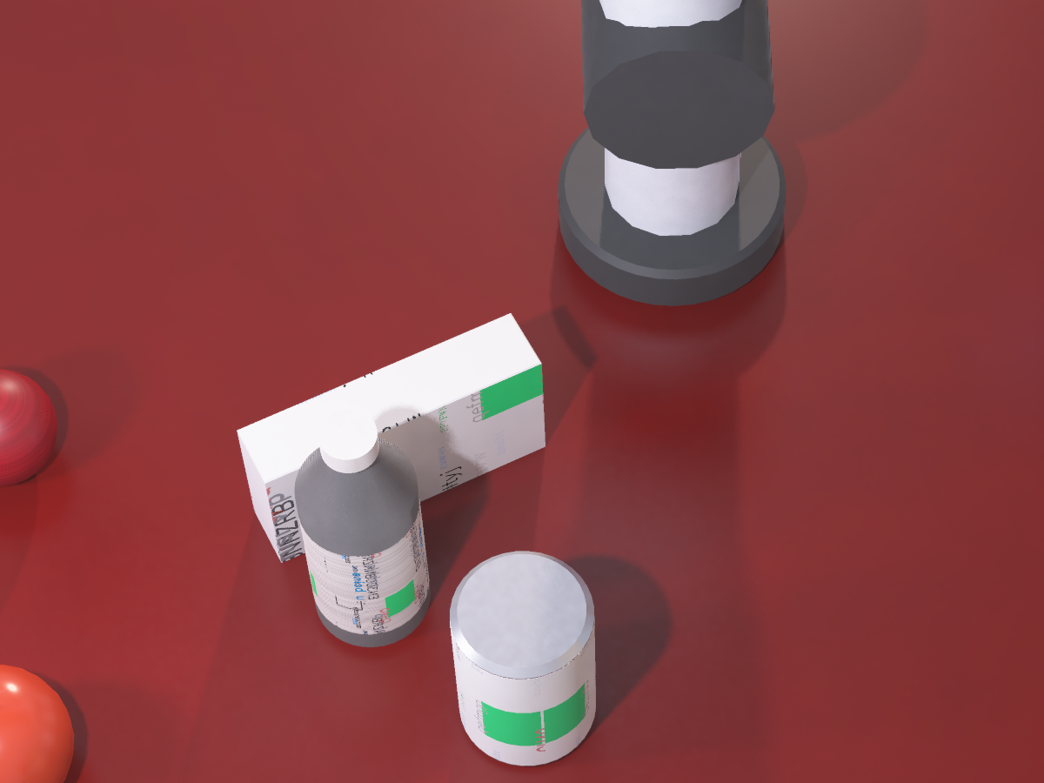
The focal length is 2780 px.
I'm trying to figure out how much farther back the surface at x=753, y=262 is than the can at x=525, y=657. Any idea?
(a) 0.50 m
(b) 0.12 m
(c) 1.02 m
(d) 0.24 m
(d) 0.24 m
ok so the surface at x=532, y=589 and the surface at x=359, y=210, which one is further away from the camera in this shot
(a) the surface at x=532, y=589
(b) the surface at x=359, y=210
(b) the surface at x=359, y=210
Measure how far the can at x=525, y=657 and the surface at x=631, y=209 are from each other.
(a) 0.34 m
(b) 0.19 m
(a) 0.34 m
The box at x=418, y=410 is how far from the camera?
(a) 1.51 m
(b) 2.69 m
(a) 1.51 m
